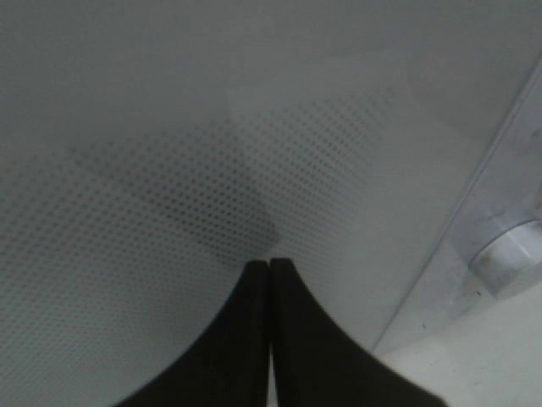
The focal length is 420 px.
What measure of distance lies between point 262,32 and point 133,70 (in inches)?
1.12

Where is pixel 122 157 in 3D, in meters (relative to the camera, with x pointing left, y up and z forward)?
(0.033, 0.006, 0.093)

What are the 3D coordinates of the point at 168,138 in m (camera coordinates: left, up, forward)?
(0.023, 0.011, 0.095)

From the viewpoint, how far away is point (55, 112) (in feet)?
0.267

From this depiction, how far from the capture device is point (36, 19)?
2.81 inches

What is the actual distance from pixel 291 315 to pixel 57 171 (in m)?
0.057

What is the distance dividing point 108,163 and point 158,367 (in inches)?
3.51

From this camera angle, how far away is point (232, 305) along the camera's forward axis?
9.0 cm

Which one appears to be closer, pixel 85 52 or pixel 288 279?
pixel 85 52

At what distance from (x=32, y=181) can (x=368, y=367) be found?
7.4 centimetres

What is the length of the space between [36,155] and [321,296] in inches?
4.86

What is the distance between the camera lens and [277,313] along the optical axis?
89 millimetres

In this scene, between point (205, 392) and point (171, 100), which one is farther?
point (171, 100)

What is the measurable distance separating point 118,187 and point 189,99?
27 millimetres

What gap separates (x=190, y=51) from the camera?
0.086 metres

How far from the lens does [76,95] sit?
8.1cm

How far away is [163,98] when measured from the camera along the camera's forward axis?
89 millimetres

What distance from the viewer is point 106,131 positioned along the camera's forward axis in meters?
0.088

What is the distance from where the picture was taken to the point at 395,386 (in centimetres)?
6.1

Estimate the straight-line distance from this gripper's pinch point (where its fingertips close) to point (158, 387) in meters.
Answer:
0.060

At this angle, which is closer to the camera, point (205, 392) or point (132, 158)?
point (205, 392)

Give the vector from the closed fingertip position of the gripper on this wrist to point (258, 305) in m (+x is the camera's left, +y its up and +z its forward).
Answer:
(0.002, 0.006, -0.030)

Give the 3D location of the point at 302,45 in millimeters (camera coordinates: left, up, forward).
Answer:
(-8, 32, 97)
